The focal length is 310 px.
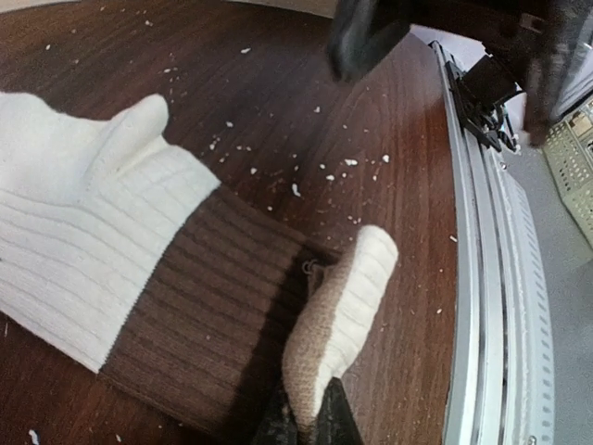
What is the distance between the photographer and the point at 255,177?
5.30 inches

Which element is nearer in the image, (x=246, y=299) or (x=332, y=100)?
(x=246, y=299)

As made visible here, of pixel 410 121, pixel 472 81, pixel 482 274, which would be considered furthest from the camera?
pixel 472 81

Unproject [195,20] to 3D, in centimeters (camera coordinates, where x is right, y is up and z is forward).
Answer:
(-7.6, 14.4, 17.2)

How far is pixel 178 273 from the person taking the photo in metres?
0.095

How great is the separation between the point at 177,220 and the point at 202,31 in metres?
0.147

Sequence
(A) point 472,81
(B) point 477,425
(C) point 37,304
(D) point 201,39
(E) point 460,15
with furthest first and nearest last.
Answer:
(A) point 472,81 > (D) point 201,39 > (B) point 477,425 > (E) point 460,15 > (C) point 37,304

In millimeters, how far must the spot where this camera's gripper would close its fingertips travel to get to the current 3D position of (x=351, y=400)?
25

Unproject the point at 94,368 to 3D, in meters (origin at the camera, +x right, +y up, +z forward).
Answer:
(-0.060, -0.039, 0.069)

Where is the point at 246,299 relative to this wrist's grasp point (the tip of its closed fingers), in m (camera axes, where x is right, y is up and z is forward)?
(-0.021, 0.029, 0.008)

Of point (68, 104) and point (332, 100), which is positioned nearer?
point (68, 104)

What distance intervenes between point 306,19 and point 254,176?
21.0cm

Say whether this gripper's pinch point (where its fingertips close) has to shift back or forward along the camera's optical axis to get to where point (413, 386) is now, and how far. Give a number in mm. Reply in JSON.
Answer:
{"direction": "forward", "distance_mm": 29}

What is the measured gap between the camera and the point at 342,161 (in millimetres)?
167

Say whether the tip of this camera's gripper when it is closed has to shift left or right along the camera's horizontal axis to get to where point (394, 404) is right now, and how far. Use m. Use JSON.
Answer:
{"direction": "right", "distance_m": 0.037}

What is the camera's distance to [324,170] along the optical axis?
0.517ft

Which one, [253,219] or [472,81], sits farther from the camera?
[472,81]

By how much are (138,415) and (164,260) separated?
0.050m

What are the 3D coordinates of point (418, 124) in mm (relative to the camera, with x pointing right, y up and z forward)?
(95, 89, 240)

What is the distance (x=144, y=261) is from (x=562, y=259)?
42.4cm

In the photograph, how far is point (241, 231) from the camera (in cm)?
11.3

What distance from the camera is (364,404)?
0.109m

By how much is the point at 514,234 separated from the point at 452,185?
8.5 cm

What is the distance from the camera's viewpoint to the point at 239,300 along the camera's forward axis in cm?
10.0

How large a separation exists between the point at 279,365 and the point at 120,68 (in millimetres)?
157

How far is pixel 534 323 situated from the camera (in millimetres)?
192

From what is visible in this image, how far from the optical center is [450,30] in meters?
0.113
